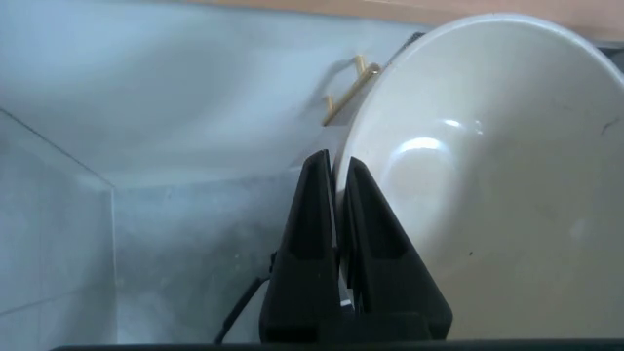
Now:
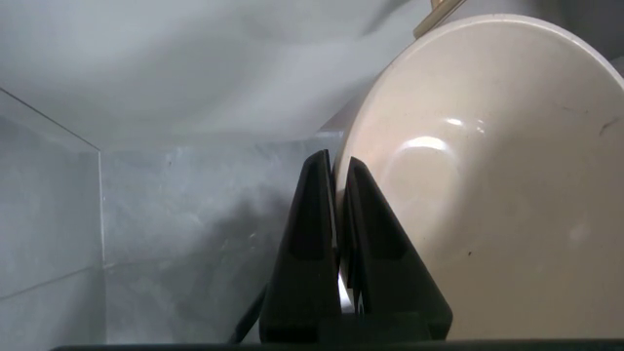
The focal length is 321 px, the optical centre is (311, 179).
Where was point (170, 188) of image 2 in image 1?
[170, 216]
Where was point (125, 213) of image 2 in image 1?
[133, 236]
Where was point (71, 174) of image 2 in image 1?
[94, 206]
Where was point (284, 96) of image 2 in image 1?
[257, 150]
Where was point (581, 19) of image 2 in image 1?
hidden
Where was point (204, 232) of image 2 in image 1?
[198, 252]
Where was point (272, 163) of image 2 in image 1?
[255, 193]
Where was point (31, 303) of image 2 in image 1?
[70, 305]
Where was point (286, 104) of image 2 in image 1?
[259, 155]
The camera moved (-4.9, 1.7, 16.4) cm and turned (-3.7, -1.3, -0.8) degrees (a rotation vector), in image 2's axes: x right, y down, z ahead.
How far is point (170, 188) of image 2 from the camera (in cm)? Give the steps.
Same point in image 1: (170, 216)
Lens distortion: small
Without the rotation = (170, 216) rotated by (3.7, 1.3, 0.8) degrees = (179, 193)
Disparity in x = 179 − 170 = 9 px, too small to triangulate
Depth ≈ 69.3 cm
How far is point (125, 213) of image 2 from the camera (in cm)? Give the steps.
Same point in image 1: (133, 236)
Lens distortion: small
Without the rotation = (133, 236) rotated by (3.7, 1.3, 0.8) degrees = (143, 212)
Disparity in x = 143 − 125 = 18 px
Pixels from centre = 143 − 311 = -168 px
Depth = (focal length × move right − pixels from centre × move ahead) ÷ disparity = (321 × (-4.9) − (-168) × 16.4) ÷ 18 = (-1572.9 − (-2755.2)) ÷ 18 = 1182.3 ÷ 18 = 65.7 cm
